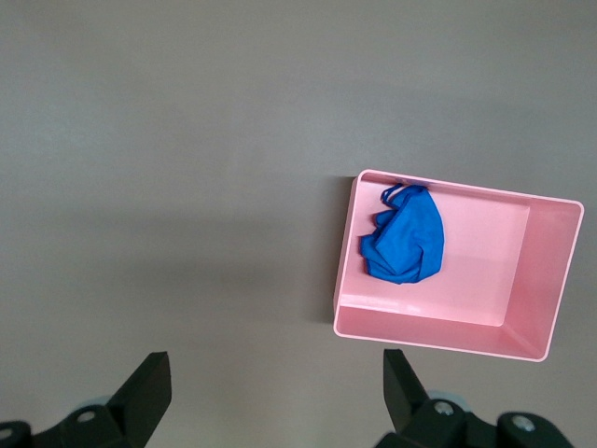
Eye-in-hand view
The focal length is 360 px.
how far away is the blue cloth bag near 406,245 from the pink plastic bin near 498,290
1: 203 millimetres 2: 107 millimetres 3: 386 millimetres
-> 1
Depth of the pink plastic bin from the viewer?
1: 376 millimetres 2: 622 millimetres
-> 2
